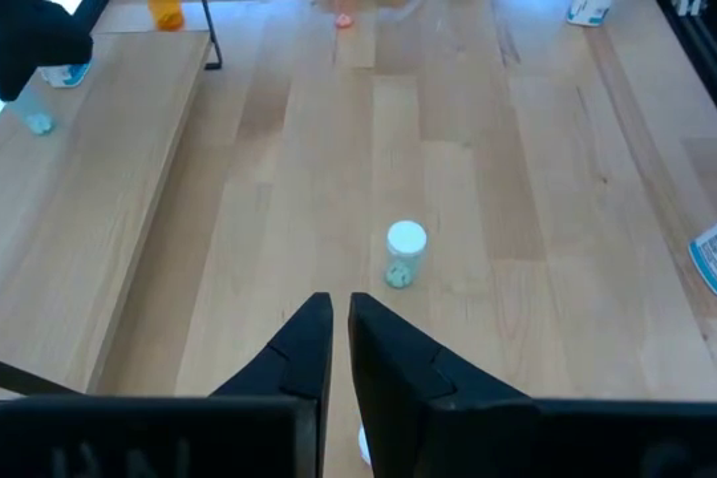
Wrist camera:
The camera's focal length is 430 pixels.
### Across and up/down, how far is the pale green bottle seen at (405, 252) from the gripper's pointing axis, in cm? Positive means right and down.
6.1, 5.1

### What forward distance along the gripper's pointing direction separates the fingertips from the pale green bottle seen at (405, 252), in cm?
17.7

